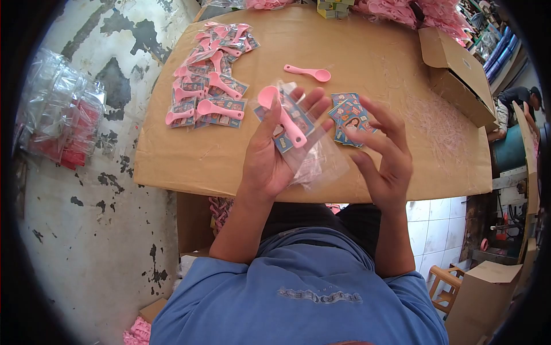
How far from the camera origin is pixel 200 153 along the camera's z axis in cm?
36.9

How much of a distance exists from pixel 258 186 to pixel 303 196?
11.9 cm

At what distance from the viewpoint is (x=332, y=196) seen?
0.330 metres

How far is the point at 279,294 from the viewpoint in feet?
0.660

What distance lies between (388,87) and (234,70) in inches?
15.65

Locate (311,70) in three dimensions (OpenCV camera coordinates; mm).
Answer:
(69, -225, 361)

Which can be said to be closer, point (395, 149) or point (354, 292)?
point (395, 149)

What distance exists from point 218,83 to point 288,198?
1.013 feet

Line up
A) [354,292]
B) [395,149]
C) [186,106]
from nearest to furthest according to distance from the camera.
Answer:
[395,149], [354,292], [186,106]

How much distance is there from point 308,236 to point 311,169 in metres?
0.178

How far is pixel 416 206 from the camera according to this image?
3.553 ft

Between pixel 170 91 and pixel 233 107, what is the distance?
251mm

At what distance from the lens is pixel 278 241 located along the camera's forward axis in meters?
0.425

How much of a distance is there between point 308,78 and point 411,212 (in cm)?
129.3

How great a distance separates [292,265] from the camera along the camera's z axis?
29.3cm

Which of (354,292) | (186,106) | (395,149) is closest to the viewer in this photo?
(395,149)

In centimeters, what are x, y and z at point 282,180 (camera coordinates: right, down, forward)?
(0.0, 1.9, 25.4)

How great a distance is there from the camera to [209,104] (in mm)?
356

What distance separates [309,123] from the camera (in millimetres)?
237

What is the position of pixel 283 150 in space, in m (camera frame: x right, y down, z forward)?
(0.002, -0.025, 0.246)

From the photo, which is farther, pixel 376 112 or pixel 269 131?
pixel 269 131

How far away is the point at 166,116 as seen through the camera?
0.392 metres
